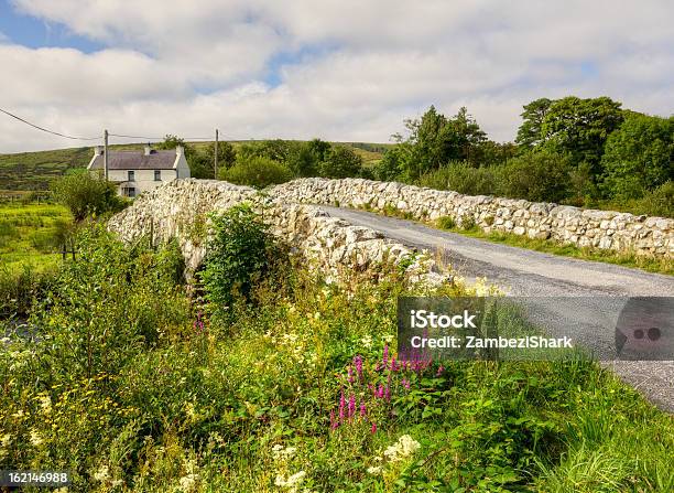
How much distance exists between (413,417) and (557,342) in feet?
6.90

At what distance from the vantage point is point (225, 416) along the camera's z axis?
4.46 metres

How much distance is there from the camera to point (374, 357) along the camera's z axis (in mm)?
4734

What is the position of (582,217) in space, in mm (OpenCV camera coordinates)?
(6121, -715, 11805)

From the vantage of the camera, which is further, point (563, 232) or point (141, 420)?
point (563, 232)

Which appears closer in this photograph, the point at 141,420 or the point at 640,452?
the point at 640,452

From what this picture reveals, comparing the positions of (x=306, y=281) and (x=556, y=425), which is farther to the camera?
(x=306, y=281)

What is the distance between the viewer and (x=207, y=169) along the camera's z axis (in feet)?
213

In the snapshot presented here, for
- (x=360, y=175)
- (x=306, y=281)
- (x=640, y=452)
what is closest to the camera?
(x=640, y=452)

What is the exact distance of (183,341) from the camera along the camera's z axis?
736 cm

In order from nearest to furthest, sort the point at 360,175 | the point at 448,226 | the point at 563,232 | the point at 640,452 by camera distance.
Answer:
the point at 640,452, the point at 563,232, the point at 448,226, the point at 360,175

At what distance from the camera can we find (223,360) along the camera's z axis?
18.9 ft

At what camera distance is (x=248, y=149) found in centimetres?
6197

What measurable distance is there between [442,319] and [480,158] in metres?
39.0

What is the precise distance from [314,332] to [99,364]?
2.38m

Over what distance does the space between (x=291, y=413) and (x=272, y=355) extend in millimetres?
933

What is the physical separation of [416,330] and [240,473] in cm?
209

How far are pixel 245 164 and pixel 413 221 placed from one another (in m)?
18.0

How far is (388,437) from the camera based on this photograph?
378 centimetres

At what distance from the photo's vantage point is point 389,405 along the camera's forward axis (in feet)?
13.5

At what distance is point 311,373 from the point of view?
4.82 metres

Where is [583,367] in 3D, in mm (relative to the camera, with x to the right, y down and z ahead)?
(2366, 1165, 4543)

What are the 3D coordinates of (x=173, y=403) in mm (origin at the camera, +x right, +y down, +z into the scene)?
(-1678, 1604, 4848)
